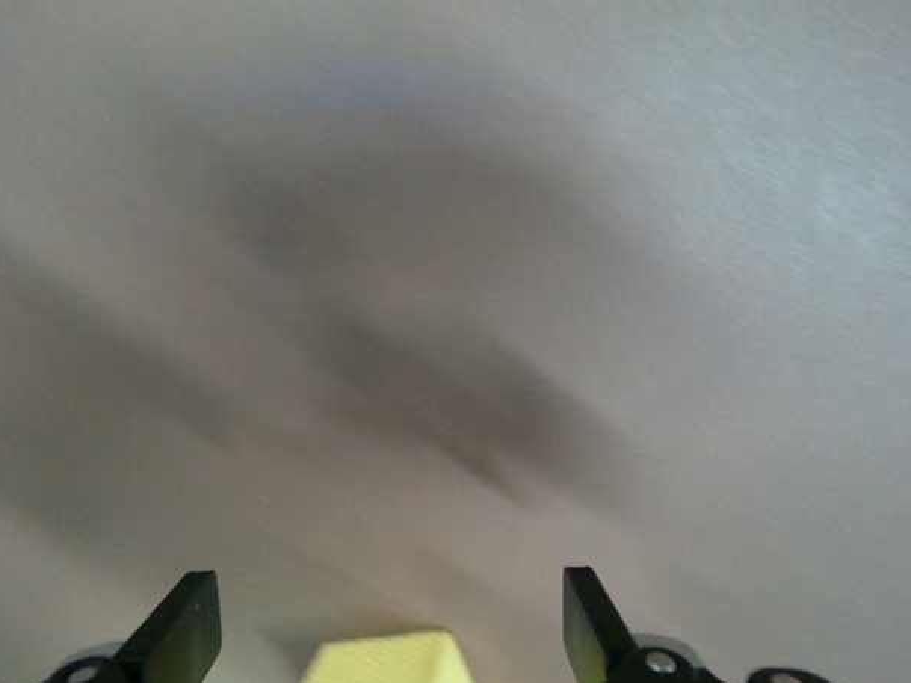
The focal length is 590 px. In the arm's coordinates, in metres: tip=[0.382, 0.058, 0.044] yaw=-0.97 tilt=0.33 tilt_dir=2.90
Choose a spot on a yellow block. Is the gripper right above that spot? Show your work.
Yellow block: at (402, 679)
Spot straight below the gripper: (433, 488)
Offset right in the image ≈ -0.006 m
Offset up in the image ≈ -0.066 m
Image right, in the arm's axes = (cos(yaw), sin(yaw)) = (cos(-0.97), sin(-0.97)) = (0.565, -0.825)
Image up, in the arm's axes = (-sin(yaw), cos(yaw)) = (0.825, 0.565)
Move = offset right × image right + offset up × image up = -0.006 × (0.565, -0.825) + (-0.066) × (0.825, 0.565) = (-0.058, -0.032) m
Target = tip + move = (0.382, 0.058) + (-0.058, -0.032) = (0.324, 0.026) m
Distance to move = √((-0.058)² + (-0.032)²) = 0.066 m
Lined up (within 0.02 m)? 0.066 ≥ 0.02, so no
